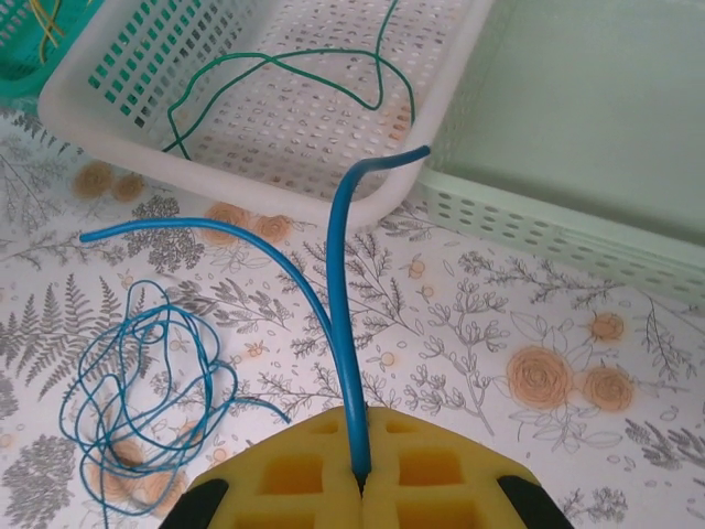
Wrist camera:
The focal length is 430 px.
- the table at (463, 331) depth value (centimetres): 29.1
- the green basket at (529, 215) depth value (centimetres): 22.6
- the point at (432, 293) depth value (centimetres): 30.3
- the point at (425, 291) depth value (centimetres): 30.5
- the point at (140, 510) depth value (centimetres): 28.4
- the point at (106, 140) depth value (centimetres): 26.3
